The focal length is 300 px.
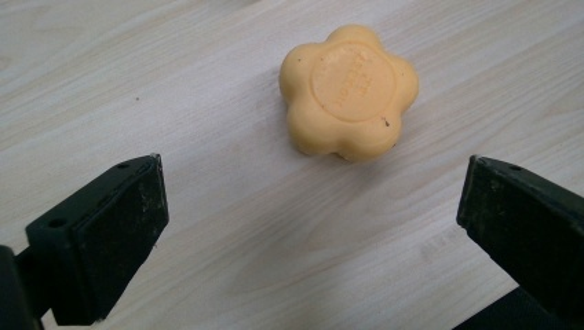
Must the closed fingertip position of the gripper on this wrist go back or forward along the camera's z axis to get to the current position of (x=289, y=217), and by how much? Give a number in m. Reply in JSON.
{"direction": "forward", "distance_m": 0.043}

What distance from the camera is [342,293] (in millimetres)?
149

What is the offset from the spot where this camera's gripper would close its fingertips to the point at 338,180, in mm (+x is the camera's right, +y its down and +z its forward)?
(15, 6, 48)

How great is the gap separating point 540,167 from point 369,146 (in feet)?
0.369

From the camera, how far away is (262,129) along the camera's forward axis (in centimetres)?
16.3

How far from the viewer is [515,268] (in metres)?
0.074

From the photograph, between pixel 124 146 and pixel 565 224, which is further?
pixel 124 146

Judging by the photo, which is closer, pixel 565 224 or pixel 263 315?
pixel 565 224

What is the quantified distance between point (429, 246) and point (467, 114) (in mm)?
78

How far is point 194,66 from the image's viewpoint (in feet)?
0.550

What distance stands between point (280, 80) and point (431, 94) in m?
0.092

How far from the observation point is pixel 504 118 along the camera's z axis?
17.0cm

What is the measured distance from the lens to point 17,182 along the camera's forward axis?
15.2 centimetres

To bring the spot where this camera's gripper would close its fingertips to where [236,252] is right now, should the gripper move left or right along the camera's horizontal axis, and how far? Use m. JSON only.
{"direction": "left", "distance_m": 0.038}

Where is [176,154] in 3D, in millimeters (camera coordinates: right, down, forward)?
(-61, -6, 158)

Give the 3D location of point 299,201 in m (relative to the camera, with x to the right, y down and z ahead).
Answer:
(0.004, 0.019, 0.157)

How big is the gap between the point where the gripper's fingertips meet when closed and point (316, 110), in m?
0.030

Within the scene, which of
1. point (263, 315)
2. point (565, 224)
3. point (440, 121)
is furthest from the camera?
point (440, 121)

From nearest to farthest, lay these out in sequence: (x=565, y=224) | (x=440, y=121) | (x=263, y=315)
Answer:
(x=565, y=224)
(x=263, y=315)
(x=440, y=121)

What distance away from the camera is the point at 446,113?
169mm

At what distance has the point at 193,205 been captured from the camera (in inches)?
6.07

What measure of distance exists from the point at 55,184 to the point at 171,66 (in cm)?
8.6

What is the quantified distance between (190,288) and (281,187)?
6.7cm

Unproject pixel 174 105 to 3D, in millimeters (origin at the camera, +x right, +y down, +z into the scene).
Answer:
(-65, -33, 163)

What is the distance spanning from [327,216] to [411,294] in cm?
5.8

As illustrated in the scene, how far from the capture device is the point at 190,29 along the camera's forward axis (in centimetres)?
17.2

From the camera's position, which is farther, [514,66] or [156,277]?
[514,66]
